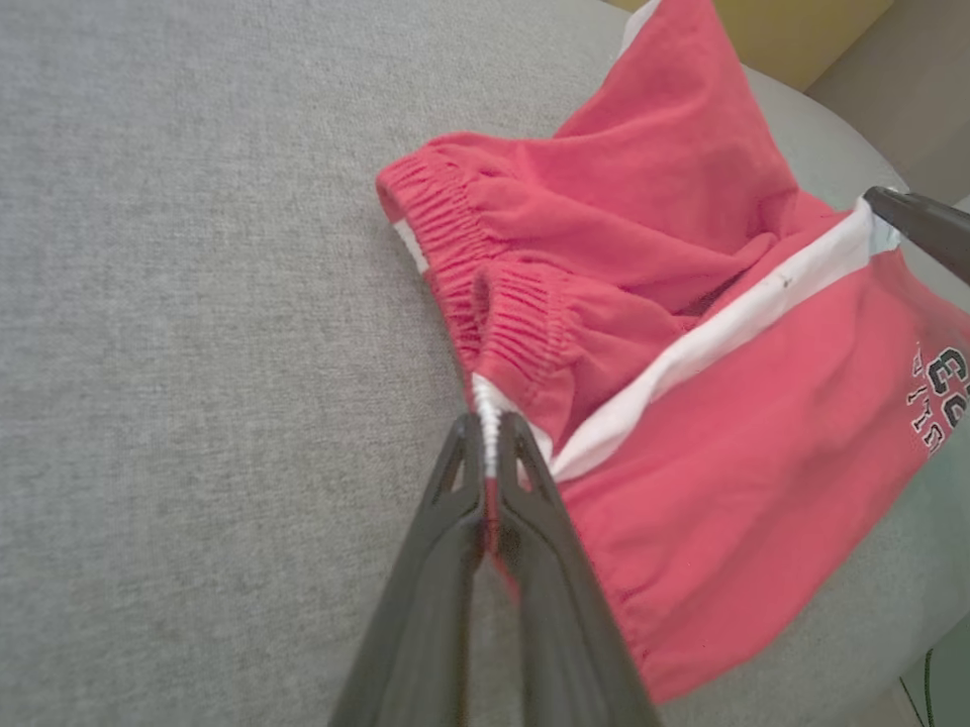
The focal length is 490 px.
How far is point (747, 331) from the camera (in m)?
0.152
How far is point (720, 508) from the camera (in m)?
0.121
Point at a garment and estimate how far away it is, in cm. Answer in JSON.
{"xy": [747, 452], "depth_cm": 12.6}
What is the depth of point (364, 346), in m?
0.138
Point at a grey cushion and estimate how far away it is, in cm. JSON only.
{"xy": [150, 377], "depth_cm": 11.2}
